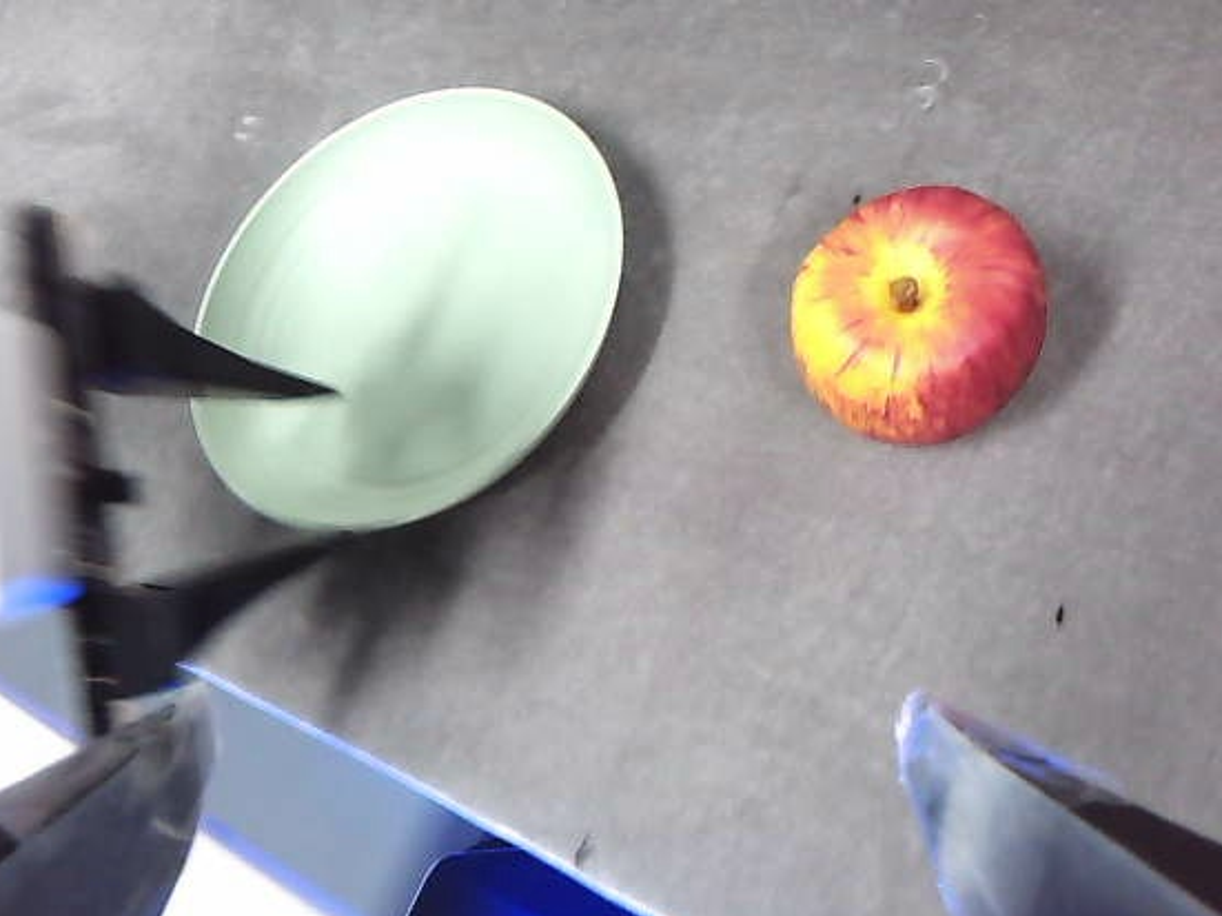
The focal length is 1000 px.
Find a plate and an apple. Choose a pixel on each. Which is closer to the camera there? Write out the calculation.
Plate: at (438, 287), depth: about 43.1 cm
Apple: at (921, 313), depth: about 27.7 cm
Compare the depths: 27.7 < 43.1
Closer to the camera: apple
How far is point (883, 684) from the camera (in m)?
0.307
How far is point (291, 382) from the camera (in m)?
0.364
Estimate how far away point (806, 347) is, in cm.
29.4
